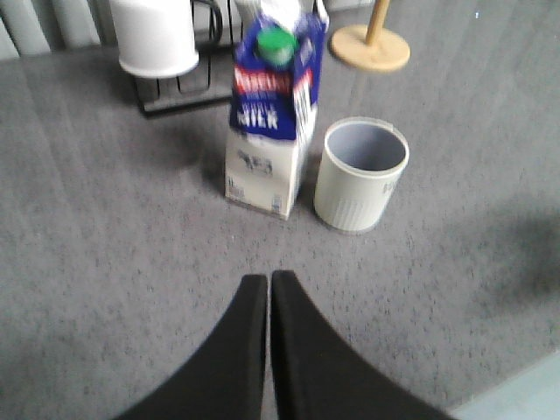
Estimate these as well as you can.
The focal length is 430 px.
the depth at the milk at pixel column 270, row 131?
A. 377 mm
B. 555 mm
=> A.
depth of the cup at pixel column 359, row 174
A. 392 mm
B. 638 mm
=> A.
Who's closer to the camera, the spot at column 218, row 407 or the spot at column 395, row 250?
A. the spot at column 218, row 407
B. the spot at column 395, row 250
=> A.
